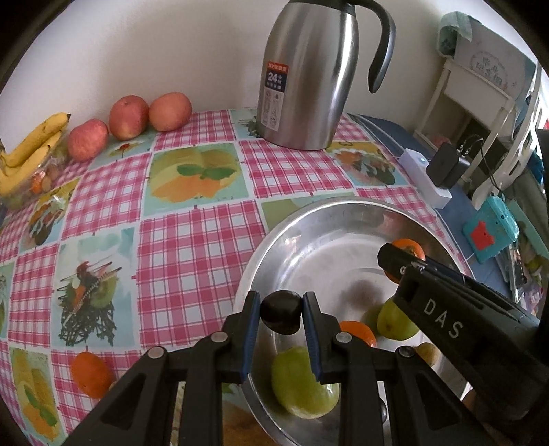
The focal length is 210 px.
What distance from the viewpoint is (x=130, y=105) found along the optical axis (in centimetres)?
24.4

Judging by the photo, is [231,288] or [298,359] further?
[231,288]

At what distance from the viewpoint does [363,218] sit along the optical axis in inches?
7.61

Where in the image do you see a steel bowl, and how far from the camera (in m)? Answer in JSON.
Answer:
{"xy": [274, 247], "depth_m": 0.151}

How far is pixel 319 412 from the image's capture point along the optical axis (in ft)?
0.274

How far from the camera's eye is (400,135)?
0.416 metres

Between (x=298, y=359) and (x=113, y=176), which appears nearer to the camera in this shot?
(x=298, y=359)

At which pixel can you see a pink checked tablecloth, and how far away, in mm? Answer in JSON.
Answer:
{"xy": [191, 240], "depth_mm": 179}

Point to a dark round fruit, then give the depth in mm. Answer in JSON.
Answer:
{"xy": [280, 311], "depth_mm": 107}

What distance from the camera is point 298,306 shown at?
10.9 centimetres

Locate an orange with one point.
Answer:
[357,332]

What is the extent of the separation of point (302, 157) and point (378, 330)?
0.228m

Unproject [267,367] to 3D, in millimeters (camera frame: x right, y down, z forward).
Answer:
(-5, 92, 112)

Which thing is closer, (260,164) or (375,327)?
(375,327)

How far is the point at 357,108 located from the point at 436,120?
27.5 cm

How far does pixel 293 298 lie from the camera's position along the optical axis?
4.37 inches

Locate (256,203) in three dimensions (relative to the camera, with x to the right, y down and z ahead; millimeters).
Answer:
(-18, -19, 213)

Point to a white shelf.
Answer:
(457, 103)

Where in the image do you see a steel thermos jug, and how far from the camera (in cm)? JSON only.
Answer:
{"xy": [309, 75], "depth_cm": 20.8}

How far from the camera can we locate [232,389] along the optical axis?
11.0 cm

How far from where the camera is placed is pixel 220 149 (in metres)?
0.263

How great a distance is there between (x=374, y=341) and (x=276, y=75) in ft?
0.949
